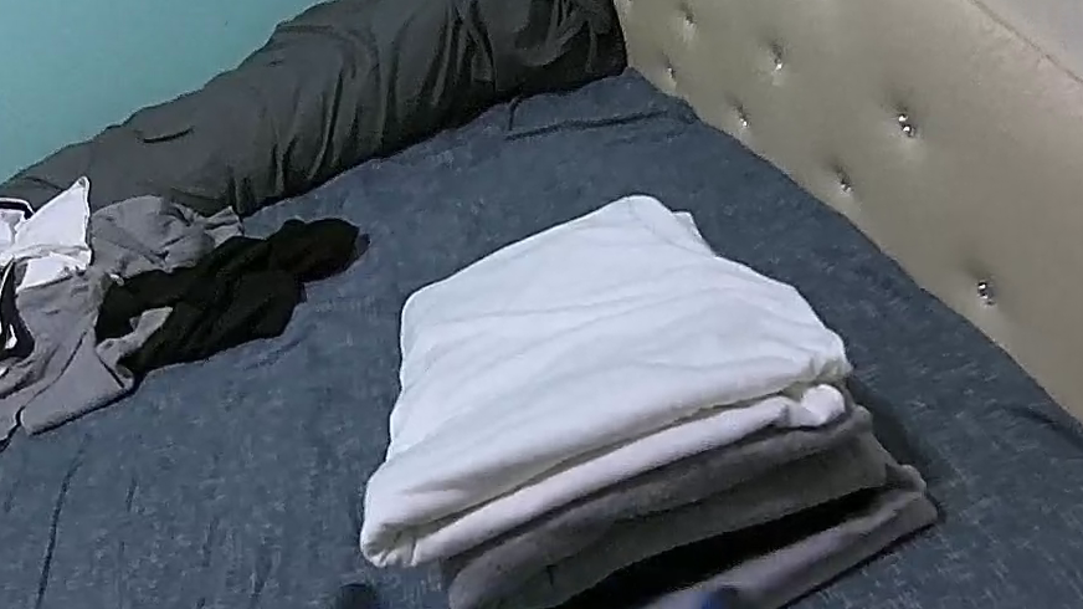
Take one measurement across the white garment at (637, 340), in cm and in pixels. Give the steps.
Physical size ≈ 24.4 cm
Edges: (390, 428), (789, 287)
Size in the image = √((789 − 390)² + (428 − 287)²) = 423 px
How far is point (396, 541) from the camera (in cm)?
35.1
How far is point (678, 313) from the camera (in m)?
0.41
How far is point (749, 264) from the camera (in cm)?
65.4
